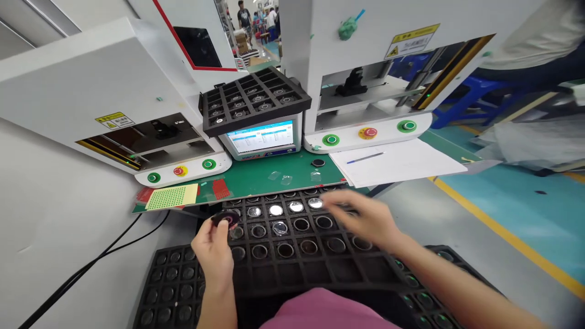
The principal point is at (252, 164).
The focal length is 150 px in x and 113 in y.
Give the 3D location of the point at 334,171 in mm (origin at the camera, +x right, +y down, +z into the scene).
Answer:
(287, 31, 509)

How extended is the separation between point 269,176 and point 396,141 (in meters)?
0.484

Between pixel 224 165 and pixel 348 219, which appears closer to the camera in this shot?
pixel 348 219

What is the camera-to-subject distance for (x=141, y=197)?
0.637 meters

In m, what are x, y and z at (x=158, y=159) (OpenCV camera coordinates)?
(-0.423, -0.032, 0.663)

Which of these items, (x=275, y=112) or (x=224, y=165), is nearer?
(x=275, y=112)

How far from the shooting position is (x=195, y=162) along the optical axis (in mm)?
606

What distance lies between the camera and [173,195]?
0.601m

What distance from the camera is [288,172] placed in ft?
1.788

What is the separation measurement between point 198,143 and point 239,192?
0.353m

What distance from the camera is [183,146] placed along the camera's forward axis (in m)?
0.666

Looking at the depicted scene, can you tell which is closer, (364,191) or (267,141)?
(267,141)

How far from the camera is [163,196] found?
23.96 inches

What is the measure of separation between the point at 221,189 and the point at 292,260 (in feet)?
1.161

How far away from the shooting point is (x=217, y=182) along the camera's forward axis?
595mm

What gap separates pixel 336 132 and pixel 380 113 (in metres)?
0.184

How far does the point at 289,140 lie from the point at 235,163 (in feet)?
0.876

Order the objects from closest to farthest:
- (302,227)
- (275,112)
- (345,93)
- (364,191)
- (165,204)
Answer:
(275,112) < (302,227) < (345,93) < (165,204) < (364,191)

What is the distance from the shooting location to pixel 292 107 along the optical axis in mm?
391

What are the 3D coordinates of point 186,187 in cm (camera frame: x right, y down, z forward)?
(-27.8, 12.6, 62.3)

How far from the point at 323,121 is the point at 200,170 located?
55.8 centimetres

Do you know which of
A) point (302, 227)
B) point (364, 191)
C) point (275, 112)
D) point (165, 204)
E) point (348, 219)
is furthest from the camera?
point (364, 191)

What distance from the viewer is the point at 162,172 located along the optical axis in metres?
0.620
